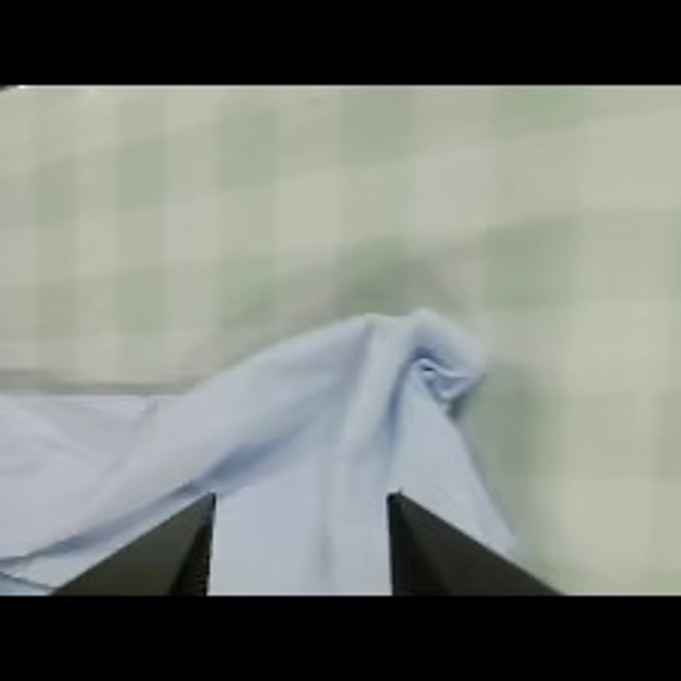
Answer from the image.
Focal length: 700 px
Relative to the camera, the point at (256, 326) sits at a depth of 388 millimeters.
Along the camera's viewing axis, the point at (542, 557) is 323 millimeters out.
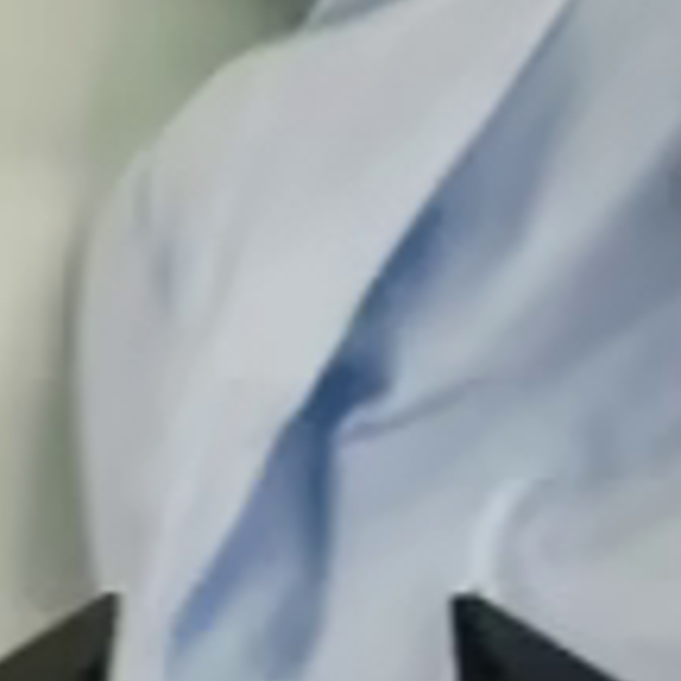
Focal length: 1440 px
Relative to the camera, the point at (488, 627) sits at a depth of 182 millimeters.
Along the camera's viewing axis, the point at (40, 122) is 285 millimeters out.
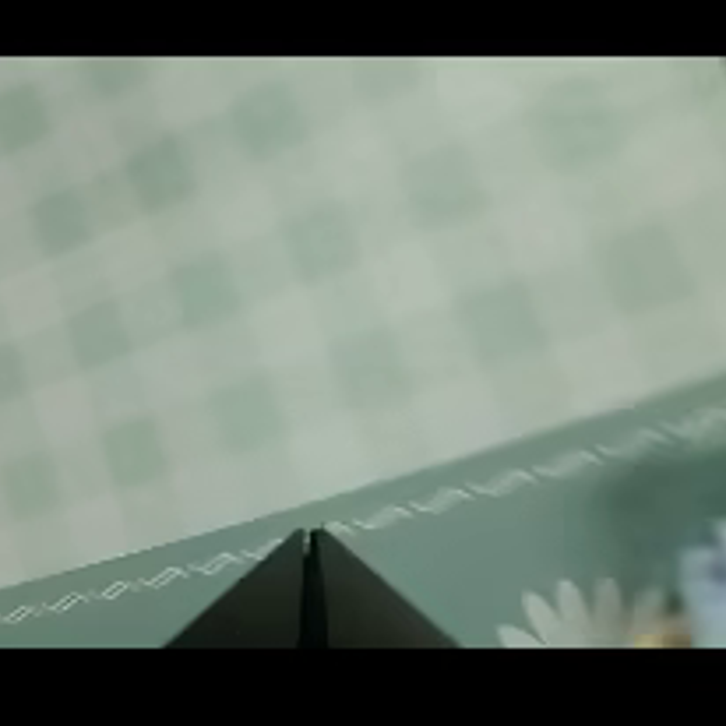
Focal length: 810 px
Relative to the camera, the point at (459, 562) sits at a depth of 455 millimeters.
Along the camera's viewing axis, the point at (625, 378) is 451 millimeters out.
